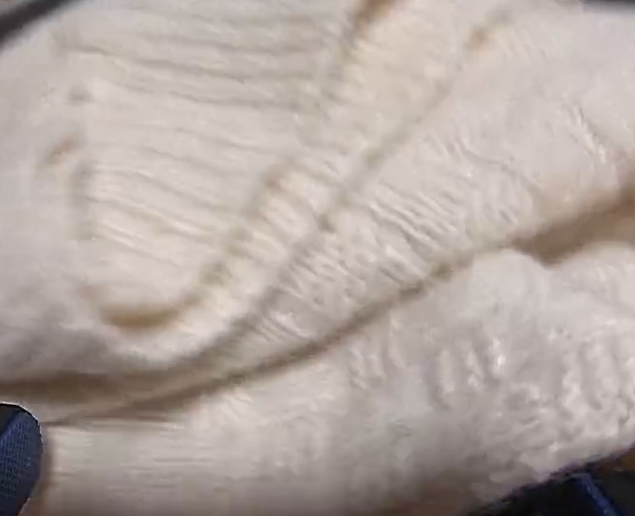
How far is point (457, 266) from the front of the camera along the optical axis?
11.0 centimetres

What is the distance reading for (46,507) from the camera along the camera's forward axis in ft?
0.335

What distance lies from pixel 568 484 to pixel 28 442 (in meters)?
0.099

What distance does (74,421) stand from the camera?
113 mm

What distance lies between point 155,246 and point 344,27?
0.215ft

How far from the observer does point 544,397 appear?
79mm

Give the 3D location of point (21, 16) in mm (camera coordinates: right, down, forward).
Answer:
(-216, -177, 363)

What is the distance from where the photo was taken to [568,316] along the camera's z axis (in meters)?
0.086

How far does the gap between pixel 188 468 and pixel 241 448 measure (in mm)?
11

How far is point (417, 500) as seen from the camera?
0.088 m

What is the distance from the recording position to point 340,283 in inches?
4.30

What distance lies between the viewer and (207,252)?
4.26 inches

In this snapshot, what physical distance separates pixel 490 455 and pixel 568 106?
7.7 centimetres

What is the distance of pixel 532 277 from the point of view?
99mm

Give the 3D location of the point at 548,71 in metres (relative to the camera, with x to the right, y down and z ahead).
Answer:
(0.054, -0.042, 0.123)

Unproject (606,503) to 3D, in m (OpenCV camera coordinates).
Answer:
(0.045, 0.038, 0.076)

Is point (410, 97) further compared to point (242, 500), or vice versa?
point (410, 97)

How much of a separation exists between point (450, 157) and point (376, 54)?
31 mm

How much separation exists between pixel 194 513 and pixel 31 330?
0.047 metres
